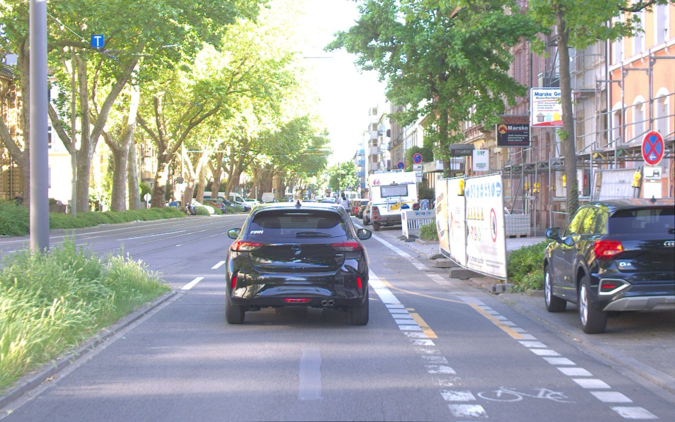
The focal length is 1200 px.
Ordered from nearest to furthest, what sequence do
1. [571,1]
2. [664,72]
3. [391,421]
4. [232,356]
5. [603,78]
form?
[391,421] < [232,356] < [571,1] < [664,72] < [603,78]

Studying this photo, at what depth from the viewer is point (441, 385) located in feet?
33.0

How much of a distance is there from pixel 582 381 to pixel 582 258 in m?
3.86

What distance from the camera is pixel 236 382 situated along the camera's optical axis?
9903 millimetres

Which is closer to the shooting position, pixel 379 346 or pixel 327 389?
pixel 327 389

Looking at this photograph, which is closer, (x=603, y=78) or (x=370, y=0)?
(x=603, y=78)

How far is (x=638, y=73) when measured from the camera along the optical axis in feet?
111

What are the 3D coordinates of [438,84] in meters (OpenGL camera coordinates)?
(3.39, 3.98, -39.67)

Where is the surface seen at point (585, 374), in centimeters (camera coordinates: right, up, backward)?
(224, -149, -1076)

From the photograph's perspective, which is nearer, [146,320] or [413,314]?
[146,320]

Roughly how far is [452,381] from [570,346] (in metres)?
3.27

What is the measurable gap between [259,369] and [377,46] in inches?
1182

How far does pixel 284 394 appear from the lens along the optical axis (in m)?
9.40

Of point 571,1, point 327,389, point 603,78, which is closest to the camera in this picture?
point 327,389

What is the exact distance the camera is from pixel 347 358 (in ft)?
38.0

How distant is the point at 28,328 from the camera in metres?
10.3

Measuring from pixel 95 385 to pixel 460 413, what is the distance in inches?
120

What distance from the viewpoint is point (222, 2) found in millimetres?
51642

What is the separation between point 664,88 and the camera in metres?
31.0

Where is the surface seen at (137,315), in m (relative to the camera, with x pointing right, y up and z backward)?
(-2.41, -1.33, -14.74)

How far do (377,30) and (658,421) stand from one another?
3150 centimetres

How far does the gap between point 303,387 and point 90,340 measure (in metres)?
2.95

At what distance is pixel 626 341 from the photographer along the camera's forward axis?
43.4 feet
